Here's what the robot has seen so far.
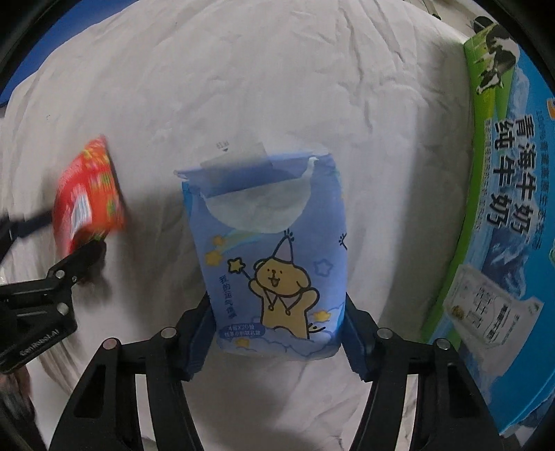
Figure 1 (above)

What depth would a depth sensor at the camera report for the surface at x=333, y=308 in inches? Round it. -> approximately 3 inches
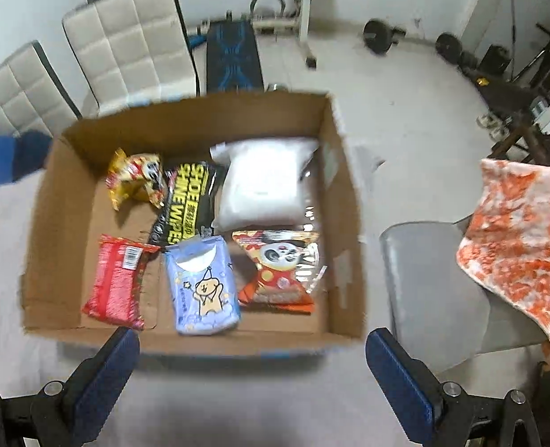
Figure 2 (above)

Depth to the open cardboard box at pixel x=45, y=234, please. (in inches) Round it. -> approximately 9 inches
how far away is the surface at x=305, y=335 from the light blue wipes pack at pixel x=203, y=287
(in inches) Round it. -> approximately 5 inches
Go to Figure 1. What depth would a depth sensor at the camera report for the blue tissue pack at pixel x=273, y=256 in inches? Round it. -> approximately 3 inches
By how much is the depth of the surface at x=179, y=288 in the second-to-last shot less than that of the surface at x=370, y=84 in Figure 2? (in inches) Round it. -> 54 inches
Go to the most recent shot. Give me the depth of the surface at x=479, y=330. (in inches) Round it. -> approximately 22 inches
